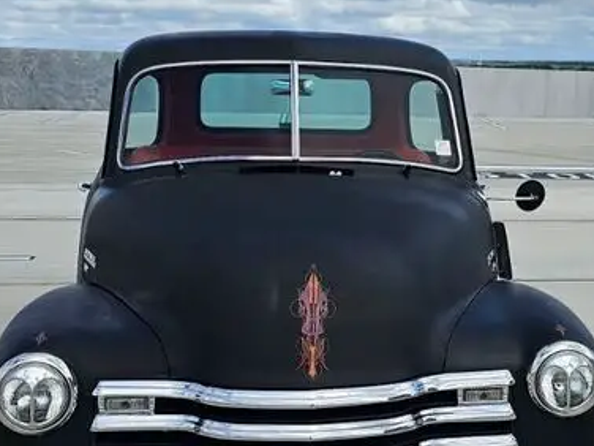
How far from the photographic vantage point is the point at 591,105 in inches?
1823

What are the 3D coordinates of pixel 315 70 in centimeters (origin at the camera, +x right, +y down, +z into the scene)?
(8, -63, 553)

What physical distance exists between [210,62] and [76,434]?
82.1 inches

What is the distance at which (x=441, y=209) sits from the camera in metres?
4.69

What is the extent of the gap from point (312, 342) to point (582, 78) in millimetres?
43532

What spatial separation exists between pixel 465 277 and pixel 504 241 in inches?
49.0

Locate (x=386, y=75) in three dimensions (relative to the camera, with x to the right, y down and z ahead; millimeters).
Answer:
(381, -629, 5687)

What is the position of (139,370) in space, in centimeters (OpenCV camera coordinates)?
(-46, 44, 404)

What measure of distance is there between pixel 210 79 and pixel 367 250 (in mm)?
1608

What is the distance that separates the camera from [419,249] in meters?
4.39

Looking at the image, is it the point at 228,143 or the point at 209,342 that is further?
the point at 228,143

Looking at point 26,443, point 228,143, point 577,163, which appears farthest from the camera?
point 577,163

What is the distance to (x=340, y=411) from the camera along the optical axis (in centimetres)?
400

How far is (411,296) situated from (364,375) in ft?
1.06

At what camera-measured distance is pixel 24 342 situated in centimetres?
414

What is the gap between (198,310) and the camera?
13.7 feet

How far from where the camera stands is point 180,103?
5.64 metres

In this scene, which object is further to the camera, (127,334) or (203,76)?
(203,76)

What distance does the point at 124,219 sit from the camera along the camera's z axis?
472 centimetres

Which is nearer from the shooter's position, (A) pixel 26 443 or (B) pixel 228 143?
(A) pixel 26 443

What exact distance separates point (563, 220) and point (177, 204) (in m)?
9.96

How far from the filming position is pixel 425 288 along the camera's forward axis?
4.25m

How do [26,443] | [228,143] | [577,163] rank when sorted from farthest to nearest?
[577,163]
[228,143]
[26,443]
